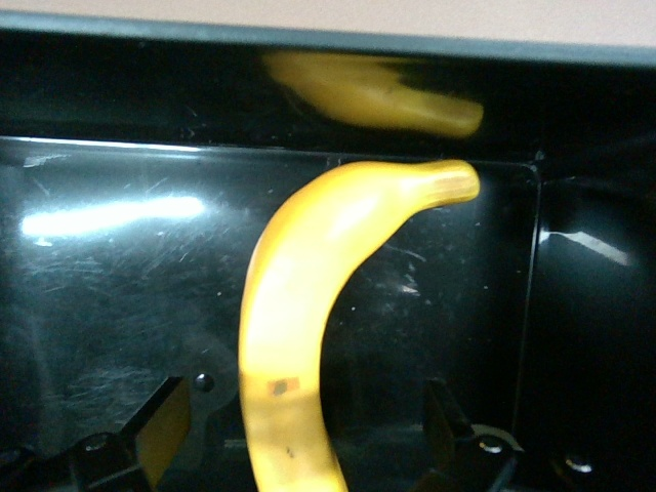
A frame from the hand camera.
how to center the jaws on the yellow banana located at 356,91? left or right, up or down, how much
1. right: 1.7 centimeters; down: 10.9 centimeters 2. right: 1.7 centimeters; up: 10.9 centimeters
2. right: 1.7 centimeters; up: 10.9 centimeters
